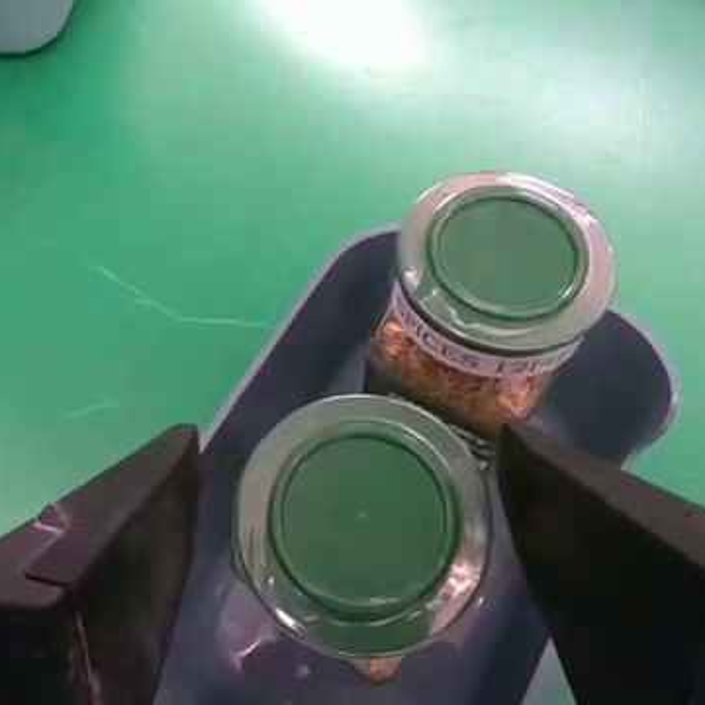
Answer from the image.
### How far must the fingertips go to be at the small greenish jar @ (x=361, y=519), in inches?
approximately 0.5 inches

